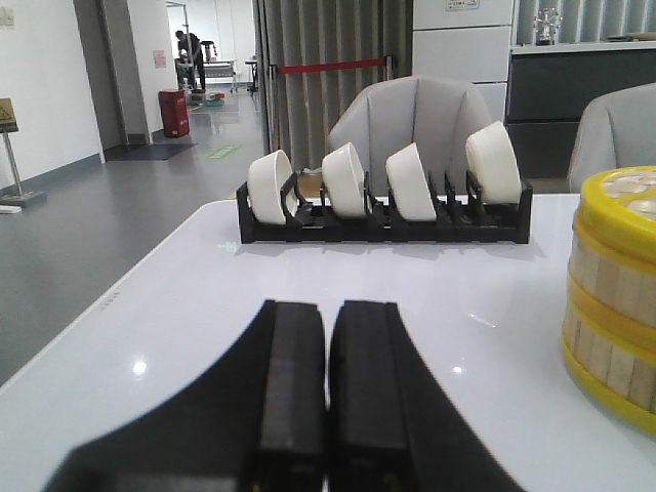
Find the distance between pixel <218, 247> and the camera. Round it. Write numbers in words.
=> Seventy-two centimetres.
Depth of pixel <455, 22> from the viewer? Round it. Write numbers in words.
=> Three hundred twenty-one centimetres.
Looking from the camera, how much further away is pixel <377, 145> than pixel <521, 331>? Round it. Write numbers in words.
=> One hundred seven centimetres.
